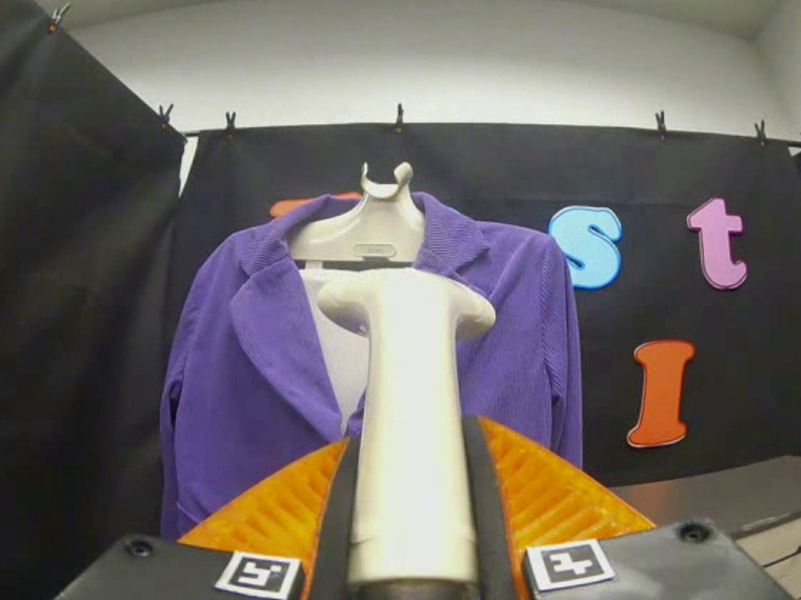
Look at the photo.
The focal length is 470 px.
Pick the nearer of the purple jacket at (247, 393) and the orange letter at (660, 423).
the purple jacket
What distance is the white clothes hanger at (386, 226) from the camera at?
about 0.542 metres
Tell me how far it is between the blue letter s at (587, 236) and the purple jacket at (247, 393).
about 1.002 metres
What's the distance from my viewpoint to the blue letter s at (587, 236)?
about 1.188 metres
